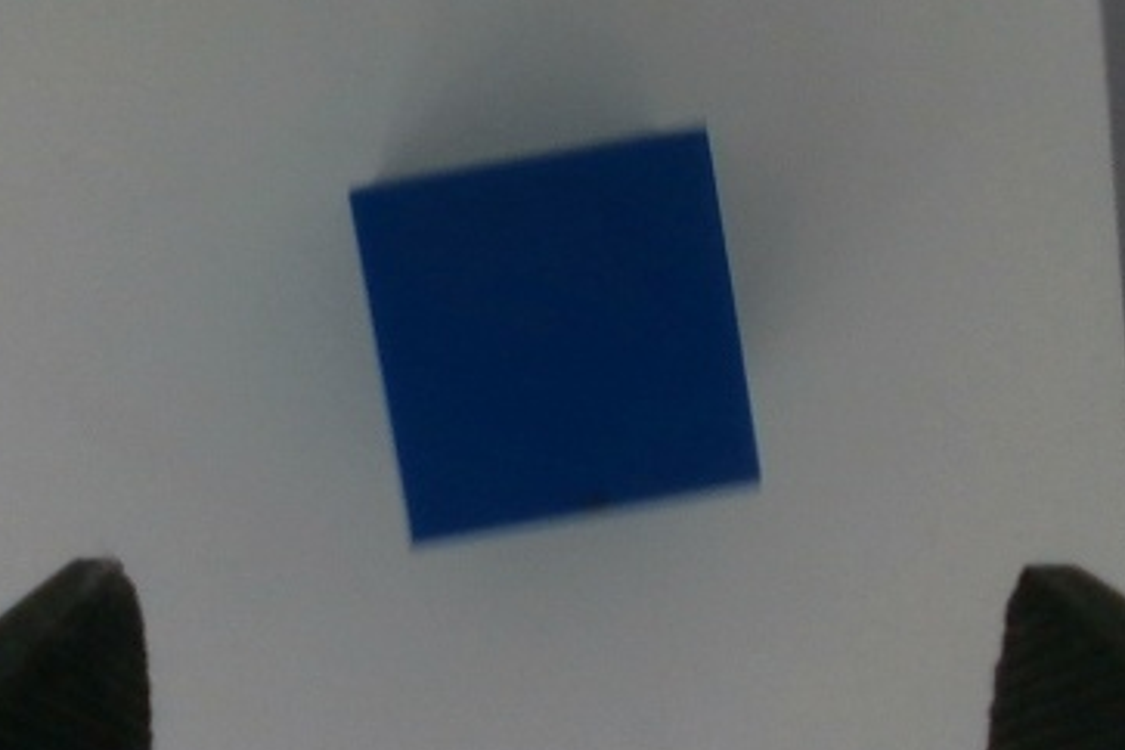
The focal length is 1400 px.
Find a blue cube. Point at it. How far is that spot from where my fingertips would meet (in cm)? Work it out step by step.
Where the fingertips would meet: at (564, 673), depth: about 11.9 cm
Blue cube: at (556, 330), depth: about 18.8 cm
Ahead = object depth - fingertip depth = 18.8 - 11.9 = 6.9 cm
Right of the fingertips: about 0.3 cm
Down from the fingertips: about -2.7 cm
Total distance = sqrt(ahead^2 + right^2 + down^2) = sqrt(6.9^2 + 0.3^2 + (-2.7)^2) = 7.4 cm
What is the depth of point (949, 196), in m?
0.240
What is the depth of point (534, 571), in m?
0.246
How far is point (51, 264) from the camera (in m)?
0.241
